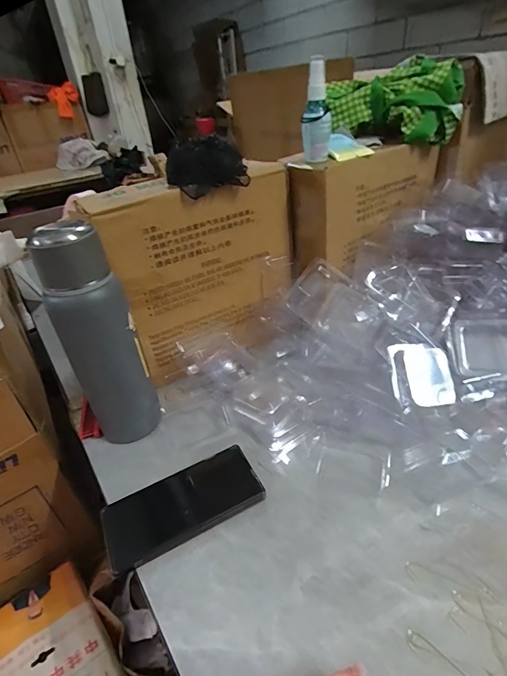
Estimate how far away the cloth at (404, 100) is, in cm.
59.2
